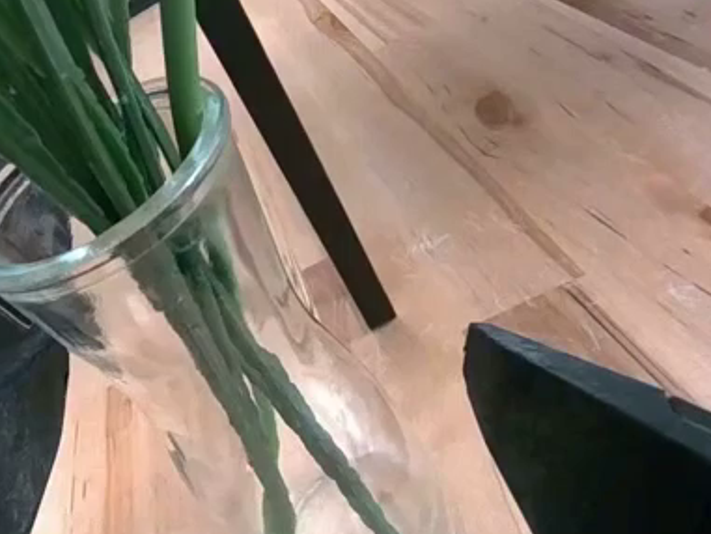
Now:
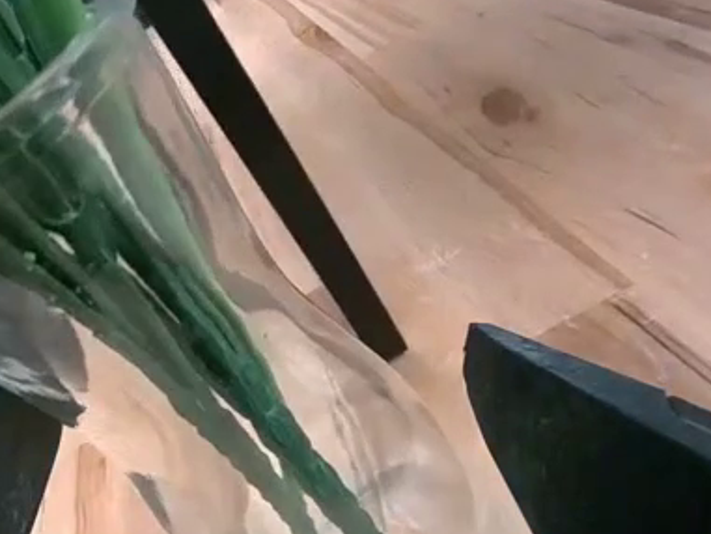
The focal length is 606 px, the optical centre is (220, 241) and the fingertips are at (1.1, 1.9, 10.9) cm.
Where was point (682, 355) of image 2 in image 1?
[614, 333]
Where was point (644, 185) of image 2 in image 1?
[604, 190]
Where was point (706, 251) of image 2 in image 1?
[644, 250]
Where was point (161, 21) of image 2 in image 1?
[213, 28]
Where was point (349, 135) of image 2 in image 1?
[357, 124]
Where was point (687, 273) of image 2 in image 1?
[627, 267]
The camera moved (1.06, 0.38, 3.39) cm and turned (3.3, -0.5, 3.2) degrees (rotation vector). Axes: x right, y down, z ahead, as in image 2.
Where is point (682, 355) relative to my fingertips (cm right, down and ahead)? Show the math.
Match in image 1: (614, 333)
Lens distortion: small
With the camera's turn undone = (614, 333) rotated by (-3.3, 0.5, -3.2) degrees = (631, 347)
Parallax in x = 631 - 682 = -51 px
Pixels from centre = 631 - 220 = 411 px
Depth = (focal length × move right - pixels from centre × move ahead) / parallax = (606 × 1.06 - 411 × 3.39) / (-51) = (642.36 - 1393.29) / (-51) = -750.93 / (-51) = 14.7 cm
Right of the camera ≈ 11.4 cm
Down from the camera ≈ 2.8 cm
From the fingertips = (right, down, depth) - fingertips = (11.4, 2.8, 14.7) - (1.1, 1.9, 10.9) = (10.3, 0.9, 3.8) cm
If I closed now, would that point be between the fingertips? no
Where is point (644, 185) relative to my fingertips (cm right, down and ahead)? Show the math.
Match in image 1: (604, 190)
Lens distortion: small
With the camera's turn undone = (604, 190) rotated by (-3.3, 0.5, -3.2) degrees = (607, 203)
Parallax in x = 607 - 644 = -37 px
Pixels from centre = 607 - 220 = 387 px
Depth = (focal length × move right - pixels from centre × move ahead) / parallax = (606 × 1.06 - 387 × 3.39) / (-37) = (642.36 - 1311.93) / (-37) = -669.57 / (-37) = 18.1 cm
Right of the camera = (x - centre x) × depth / focal length = (644 - 220) × 18.1 / 606 = 12.7 cm
Down from the camera = (y - centre y) × depth / focal length = (185 - 241) × 18.1 / 606 = -1.7 cm
From the fingertips = (right, down, depth) - fingertips = (12.7, -1.7, 18.1) - (1.1, 1.9, 10.9) = (11.6, -3.6, 7.2) cm
If I closed now, would that point be between the fingertips? no
